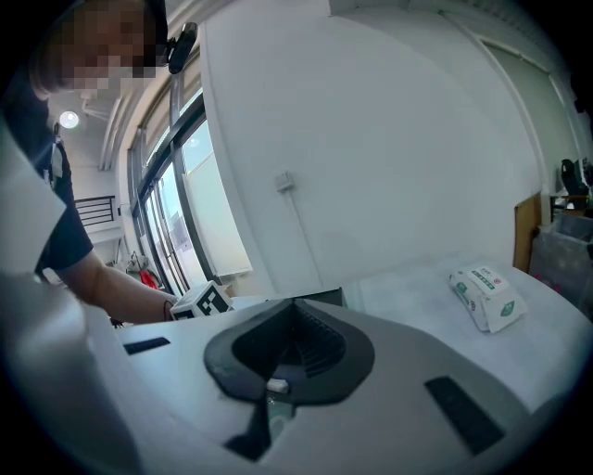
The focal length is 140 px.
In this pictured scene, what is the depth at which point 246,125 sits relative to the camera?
2.241 feet

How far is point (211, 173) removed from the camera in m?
1.26

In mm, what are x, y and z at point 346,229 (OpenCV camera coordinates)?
(236, -20, 629)

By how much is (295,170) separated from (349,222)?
0.36 metres

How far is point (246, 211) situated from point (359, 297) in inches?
27.37

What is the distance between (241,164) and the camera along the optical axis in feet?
2.42

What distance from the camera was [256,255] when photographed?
0.80 m

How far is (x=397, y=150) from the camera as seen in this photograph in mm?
493

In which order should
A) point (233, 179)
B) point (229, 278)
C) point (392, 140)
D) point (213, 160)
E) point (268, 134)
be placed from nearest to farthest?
point (392, 140) < point (268, 134) < point (233, 179) < point (213, 160) < point (229, 278)

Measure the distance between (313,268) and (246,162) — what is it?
694 mm

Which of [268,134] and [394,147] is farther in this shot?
[268,134]

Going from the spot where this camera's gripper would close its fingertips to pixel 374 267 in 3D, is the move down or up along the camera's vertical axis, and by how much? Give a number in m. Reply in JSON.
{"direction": "down", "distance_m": 0.110}

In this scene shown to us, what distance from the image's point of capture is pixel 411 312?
246 millimetres

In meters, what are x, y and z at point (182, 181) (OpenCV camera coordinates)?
(-1.410, -0.653, 1.404)

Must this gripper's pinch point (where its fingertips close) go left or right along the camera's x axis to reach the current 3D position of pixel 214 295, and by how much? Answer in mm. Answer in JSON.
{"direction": "left", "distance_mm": 131}

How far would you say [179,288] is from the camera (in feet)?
5.84

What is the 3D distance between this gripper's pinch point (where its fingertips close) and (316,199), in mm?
593

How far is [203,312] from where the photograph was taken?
0.566ft

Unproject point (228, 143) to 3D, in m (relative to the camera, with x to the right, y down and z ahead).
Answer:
(-0.425, -0.567, 0.738)

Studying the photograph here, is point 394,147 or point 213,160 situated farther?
point 213,160

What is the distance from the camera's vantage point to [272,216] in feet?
2.41

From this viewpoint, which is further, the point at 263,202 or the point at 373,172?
the point at 263,202

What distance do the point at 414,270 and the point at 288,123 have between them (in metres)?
0.85

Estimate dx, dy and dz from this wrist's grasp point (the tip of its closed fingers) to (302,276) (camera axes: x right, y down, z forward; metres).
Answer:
(0.041, 0.182, 0.639)

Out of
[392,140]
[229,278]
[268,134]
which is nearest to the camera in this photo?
[392,140]

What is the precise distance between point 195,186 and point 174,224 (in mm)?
692

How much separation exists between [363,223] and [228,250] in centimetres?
127.6
